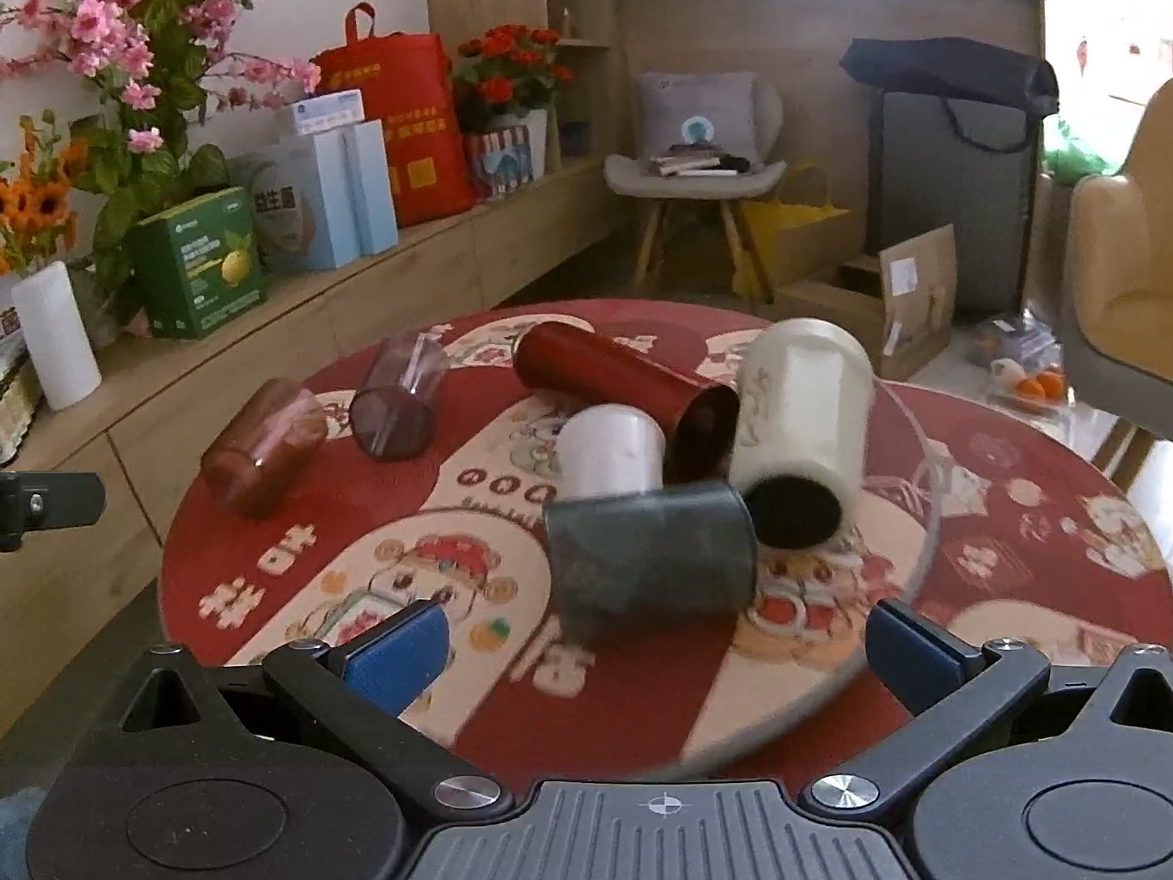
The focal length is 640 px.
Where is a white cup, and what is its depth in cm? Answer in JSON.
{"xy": [611, 449], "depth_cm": 34.1}
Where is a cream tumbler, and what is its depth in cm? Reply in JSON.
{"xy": [800, 428], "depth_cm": 32.4}
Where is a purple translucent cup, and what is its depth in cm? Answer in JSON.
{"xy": [400, 398], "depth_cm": 42.9}
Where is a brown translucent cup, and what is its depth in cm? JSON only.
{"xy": [263, 445], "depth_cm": 38.0}
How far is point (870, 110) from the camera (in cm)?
150.5
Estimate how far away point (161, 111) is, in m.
0.682
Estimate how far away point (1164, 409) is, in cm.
52.0
